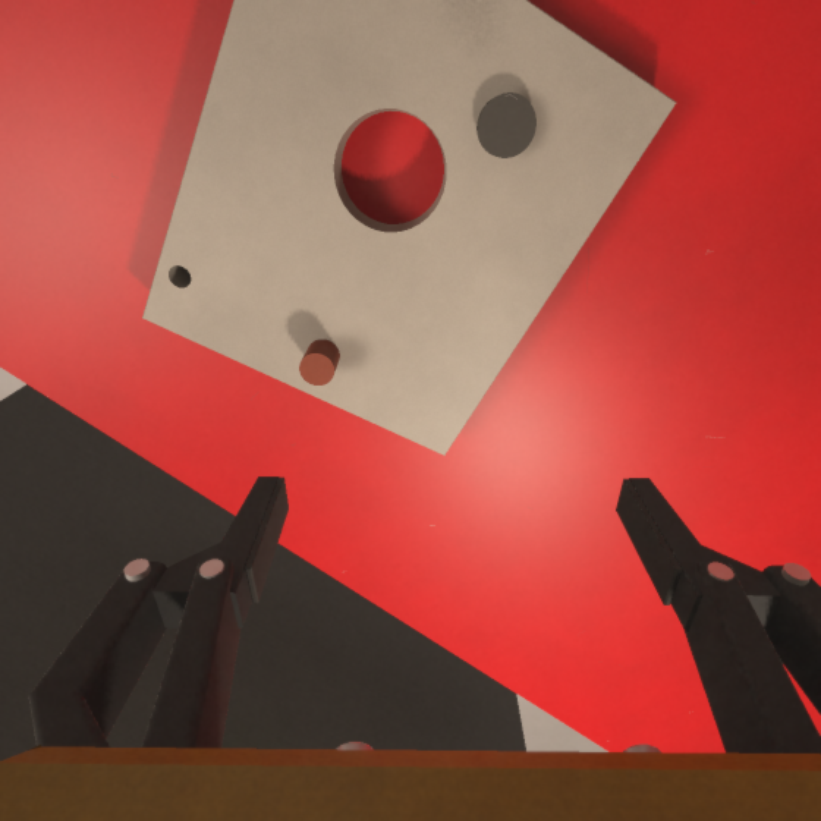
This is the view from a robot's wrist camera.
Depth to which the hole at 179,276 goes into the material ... 1.7 cm
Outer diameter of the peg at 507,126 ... 2.3 cm
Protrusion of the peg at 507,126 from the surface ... 0.7 cm
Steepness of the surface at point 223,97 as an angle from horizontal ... 0 degrees
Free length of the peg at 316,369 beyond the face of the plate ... 1.9 cm
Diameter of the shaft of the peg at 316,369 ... 1.6 cm
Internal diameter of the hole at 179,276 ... 1.0 cm
